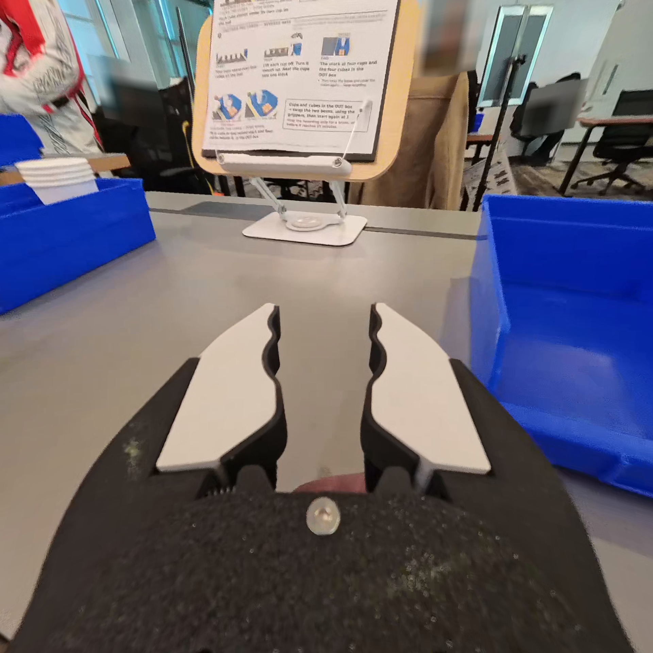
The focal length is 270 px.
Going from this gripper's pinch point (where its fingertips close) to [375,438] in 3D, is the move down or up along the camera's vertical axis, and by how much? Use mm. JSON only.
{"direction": "down", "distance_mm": 38}

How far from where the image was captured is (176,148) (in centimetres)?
156.2

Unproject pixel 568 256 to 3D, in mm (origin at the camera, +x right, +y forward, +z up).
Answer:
(288, 326, 83)

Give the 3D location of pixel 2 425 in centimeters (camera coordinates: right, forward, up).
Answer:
(-25.6, 21.6, -7.8)

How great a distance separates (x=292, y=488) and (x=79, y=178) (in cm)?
56.4

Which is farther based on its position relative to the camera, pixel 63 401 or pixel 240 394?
pixel 63 401

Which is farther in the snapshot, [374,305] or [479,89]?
[479,89]

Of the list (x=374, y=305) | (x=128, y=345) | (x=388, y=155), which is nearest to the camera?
(x=374, y=305)

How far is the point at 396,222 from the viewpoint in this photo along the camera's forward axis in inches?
22.62

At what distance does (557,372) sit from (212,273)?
1.412ft

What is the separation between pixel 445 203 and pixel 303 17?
1.346 m

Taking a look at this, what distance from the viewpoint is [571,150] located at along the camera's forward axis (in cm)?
485.4

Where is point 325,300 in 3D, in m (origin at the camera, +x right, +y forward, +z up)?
(-0.001, 0.347, 0.033)

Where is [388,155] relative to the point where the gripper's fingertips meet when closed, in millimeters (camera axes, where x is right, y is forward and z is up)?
(87, 235, 227)

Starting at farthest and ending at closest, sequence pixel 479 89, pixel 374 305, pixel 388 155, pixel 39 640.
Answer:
pixel 479 89 > pixel 388 155 > pixel 374 305 > pixel 39 640

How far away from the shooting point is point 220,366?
88 mm

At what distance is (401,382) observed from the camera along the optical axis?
8.3 centimetres

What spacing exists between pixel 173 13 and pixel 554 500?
310.92 inches

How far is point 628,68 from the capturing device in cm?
419.0

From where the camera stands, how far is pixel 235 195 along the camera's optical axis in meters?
3.136

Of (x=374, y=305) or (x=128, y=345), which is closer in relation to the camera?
(x=374, y=305)

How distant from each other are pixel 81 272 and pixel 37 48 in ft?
3.590

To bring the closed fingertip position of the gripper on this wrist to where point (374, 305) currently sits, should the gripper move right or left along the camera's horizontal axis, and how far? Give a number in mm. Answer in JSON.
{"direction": "right", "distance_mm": 23}

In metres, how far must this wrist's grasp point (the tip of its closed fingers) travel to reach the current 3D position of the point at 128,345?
0.255

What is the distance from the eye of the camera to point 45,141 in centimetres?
99.8

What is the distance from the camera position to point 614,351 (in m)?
0.257

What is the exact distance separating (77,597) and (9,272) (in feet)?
1.522
